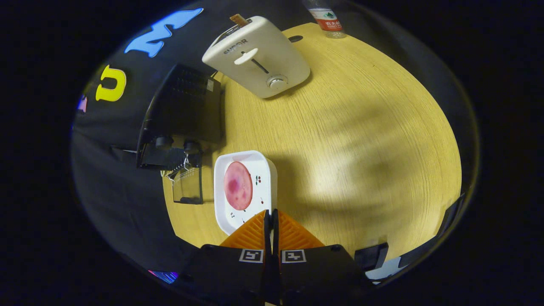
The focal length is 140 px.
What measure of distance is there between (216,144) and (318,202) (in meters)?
0.252

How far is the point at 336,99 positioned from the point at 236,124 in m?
0.223

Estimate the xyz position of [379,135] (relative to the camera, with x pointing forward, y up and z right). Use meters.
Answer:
(0.149, 0.032, 0.145)

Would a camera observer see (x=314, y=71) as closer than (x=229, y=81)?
Yes

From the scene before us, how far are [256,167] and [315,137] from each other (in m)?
0.102

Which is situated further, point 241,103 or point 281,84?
point 241,103

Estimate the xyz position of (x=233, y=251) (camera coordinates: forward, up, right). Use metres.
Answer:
(0.061, -0.069, -0.026)

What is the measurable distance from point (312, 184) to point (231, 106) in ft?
0.981

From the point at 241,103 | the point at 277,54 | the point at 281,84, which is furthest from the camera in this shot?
the point at 241,103

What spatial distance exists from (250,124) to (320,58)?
0.800 feet

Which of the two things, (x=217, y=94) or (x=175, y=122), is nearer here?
(x=175, y=122)

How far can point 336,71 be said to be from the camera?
201 mm

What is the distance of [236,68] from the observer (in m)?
0.159

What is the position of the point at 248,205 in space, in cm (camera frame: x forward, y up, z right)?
(18.1, -8.2, -3.9)

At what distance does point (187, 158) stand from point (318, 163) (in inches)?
11.65

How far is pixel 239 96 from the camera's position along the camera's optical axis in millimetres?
325

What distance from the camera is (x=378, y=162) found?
143 millimetres

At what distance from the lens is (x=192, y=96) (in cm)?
24.3

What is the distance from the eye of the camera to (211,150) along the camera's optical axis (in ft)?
1.116

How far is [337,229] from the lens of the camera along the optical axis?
14.9cm

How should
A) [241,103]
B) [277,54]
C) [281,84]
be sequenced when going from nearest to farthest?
[277,54]
[281,84]
[241,103]

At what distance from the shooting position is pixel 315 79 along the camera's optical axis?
0.223m

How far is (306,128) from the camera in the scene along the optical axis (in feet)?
0.703
